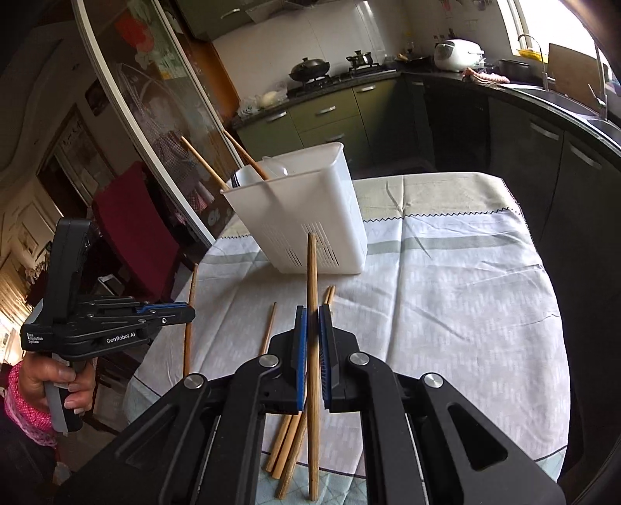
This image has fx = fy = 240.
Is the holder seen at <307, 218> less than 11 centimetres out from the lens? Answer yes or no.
no
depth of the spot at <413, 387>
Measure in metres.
It's roughly 0.066 metres from the lens.
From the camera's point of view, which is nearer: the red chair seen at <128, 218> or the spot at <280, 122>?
Going with the red chair seen at <128, 218>.
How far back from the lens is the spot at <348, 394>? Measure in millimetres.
About 66 millimetres.
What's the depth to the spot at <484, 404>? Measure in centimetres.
The spot at <484, 404> sits about 14.3 centimetres away.
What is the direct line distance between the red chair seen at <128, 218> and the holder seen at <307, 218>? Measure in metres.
Around 1.001 metres, point to point.
